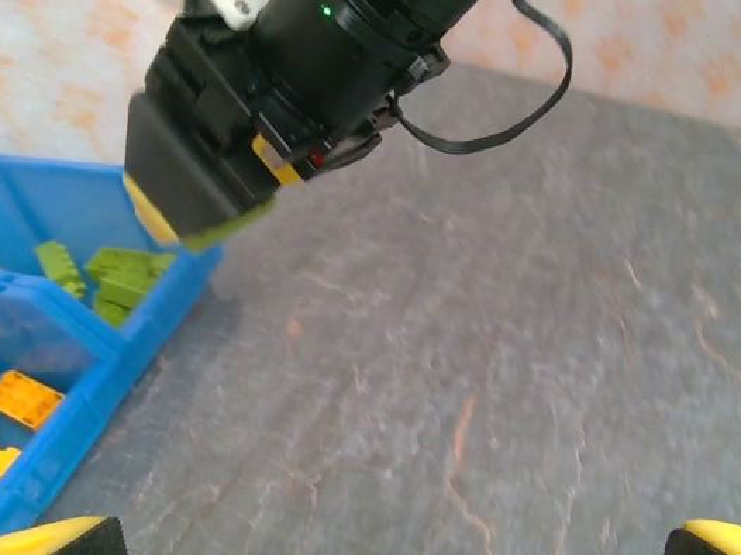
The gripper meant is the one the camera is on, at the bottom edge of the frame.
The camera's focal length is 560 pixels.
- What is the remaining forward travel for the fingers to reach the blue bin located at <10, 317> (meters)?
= 0.28
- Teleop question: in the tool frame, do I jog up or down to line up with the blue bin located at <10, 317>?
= down
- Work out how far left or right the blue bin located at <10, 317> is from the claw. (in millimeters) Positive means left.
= +271
